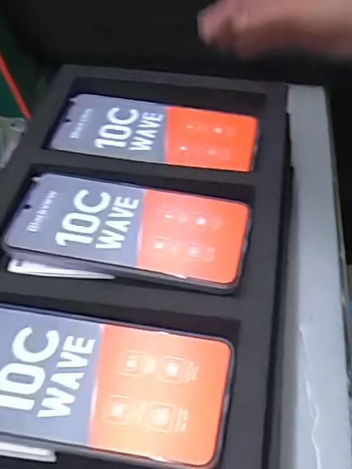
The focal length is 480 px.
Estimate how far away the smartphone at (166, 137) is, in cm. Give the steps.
Edges: (61, 120), (256, 145)
True size across the line of sight: about 17.6 cm
Size in the image = sqrt((256 - 61)^2 + (145 - 120)^2) = 197 px
Distance = focal length * true size / size in the image = 480 * 17.6 / 197 = 42.9 cm
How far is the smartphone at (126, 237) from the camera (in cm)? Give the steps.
Edges: (13, 217), (245, 251)
True size across the line of sight: about 17.5 cm
Size in the image = sqrt((245 - 13)^2 + (251 - 217)^2) = 234 px
Distance = focal length * true size / size in the image = 480 * 17.5 / 234 = 35.9 cm
